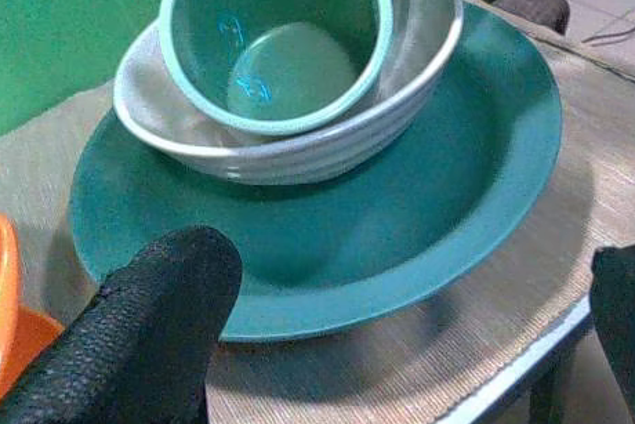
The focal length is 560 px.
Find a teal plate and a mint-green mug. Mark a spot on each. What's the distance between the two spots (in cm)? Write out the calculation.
Teal plate: at (340, 252), depth ≈ 24.0 cm
Mint-green mug: at (275, 20), depth ≈ 24.3 cm
Difference in the image plane ≈ 10.5 cm
Depth difference = 24.3 - 24.0 = 0.3 cm
Distance = √(difference in the image plane² + depth difference²) = √(10.5² + 0.3²) = 10.5 cm
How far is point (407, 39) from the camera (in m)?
0.254
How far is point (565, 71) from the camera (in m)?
0.291
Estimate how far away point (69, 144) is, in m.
0.339
